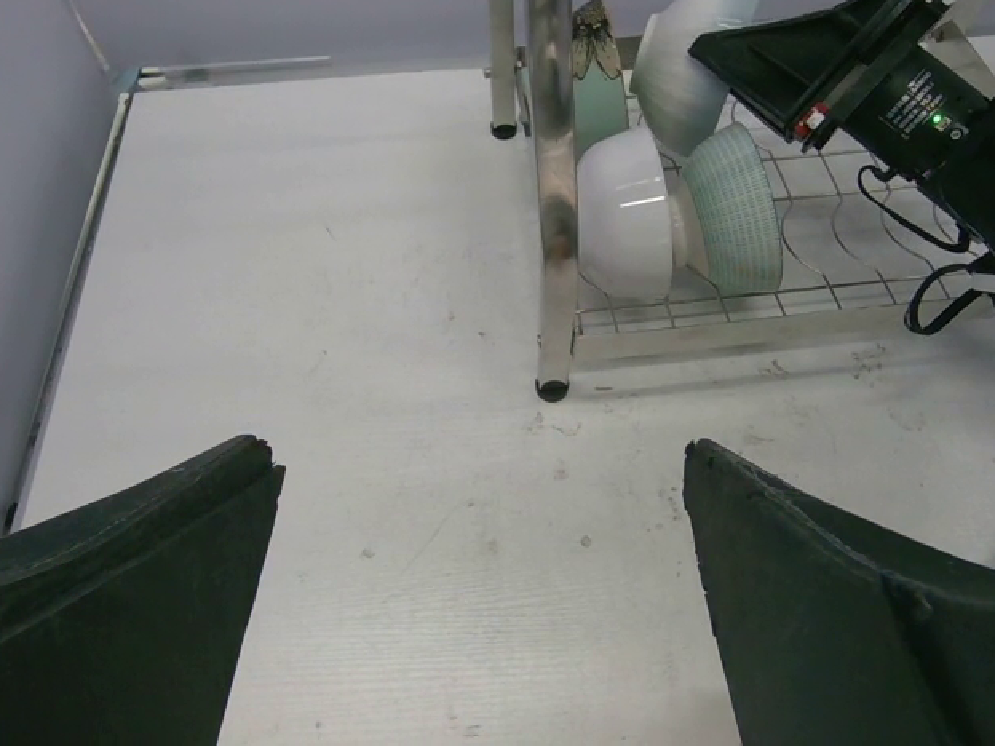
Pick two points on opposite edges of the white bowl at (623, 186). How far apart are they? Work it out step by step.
Actual span ≈ 9.9 cm
Edges: (622, 133), (627, 298)
Apparent span = √((627 - 622)² + (298 - 133)²) = 165 px
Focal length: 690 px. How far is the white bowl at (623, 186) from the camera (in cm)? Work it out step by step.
Depth = focal length · actual span / apparent span = 690 · 9.9 / 165 = 41.4 cm
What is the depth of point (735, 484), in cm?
11.5
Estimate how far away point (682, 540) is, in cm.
43.1
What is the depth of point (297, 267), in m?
0.544
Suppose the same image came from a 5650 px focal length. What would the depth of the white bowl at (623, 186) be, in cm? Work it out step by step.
Depth = focal length · actual span / apparent span = 5650 · 9.9 / 165 = 339.0 cm
